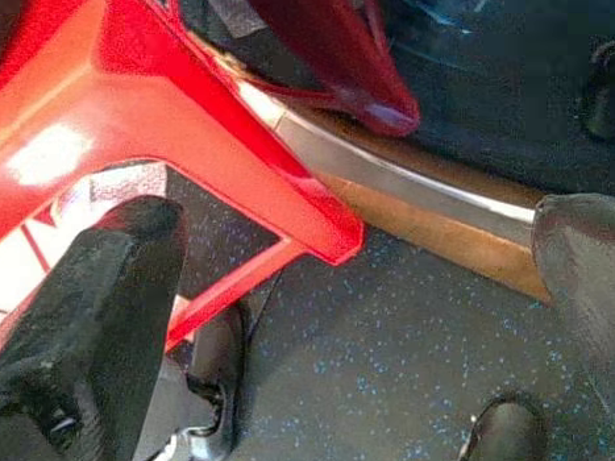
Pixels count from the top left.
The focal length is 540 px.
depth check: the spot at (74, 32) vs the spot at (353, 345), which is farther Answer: spot at (353, 345)
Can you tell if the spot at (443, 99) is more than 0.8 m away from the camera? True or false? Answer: False
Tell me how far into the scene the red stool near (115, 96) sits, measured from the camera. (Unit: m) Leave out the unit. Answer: 0.271
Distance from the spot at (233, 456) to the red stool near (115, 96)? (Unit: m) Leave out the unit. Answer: 0.509
